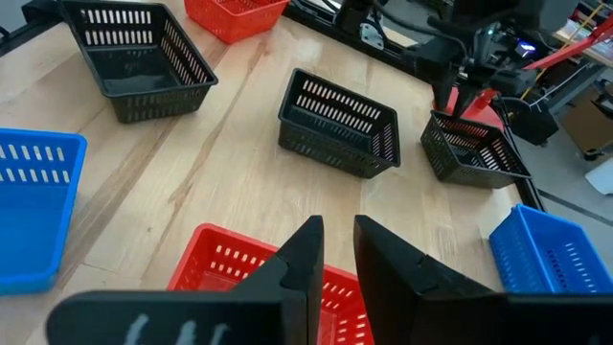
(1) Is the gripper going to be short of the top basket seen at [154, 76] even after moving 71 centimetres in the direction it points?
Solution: No.
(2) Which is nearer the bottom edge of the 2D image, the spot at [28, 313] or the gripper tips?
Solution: The spot at [28, 313].
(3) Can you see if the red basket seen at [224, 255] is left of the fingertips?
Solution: Yes.
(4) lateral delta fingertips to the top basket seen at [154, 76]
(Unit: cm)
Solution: 19.8 centimetres left.
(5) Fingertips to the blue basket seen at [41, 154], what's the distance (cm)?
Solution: 24.9 centimetres.
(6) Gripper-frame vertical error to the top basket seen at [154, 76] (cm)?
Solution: 3.7 centimetres up.
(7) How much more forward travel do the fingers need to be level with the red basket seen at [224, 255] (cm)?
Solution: 10.7 centimetres.
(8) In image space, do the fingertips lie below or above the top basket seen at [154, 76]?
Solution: Below.
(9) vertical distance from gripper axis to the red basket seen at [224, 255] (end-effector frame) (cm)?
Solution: 8.6 centimetres down.
